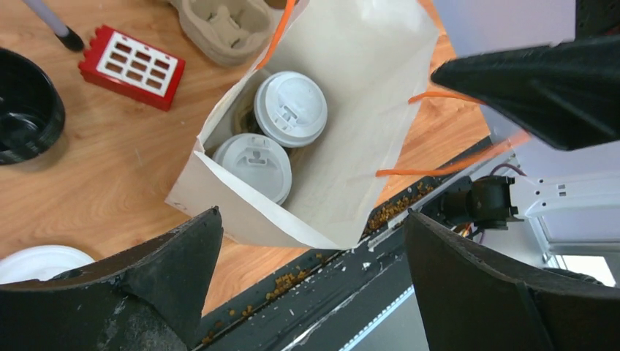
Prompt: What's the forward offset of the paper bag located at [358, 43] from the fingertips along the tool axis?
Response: 8.8 in

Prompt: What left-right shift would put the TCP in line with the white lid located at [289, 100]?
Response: left by 1.2 in

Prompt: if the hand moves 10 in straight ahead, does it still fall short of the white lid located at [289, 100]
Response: nope

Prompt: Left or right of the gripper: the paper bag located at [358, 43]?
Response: right

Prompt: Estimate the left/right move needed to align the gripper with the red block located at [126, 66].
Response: left by 8.7 in

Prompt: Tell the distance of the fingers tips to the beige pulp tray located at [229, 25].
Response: 15.4 in

